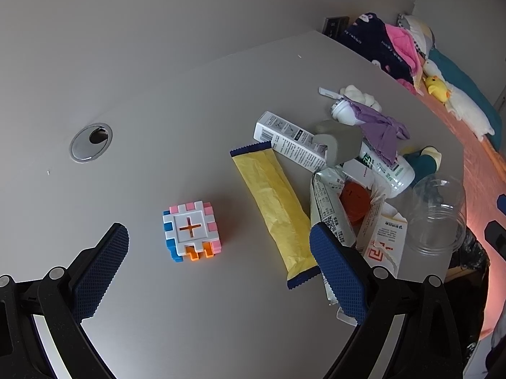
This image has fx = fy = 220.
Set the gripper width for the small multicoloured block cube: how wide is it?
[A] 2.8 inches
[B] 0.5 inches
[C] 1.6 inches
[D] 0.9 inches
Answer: C
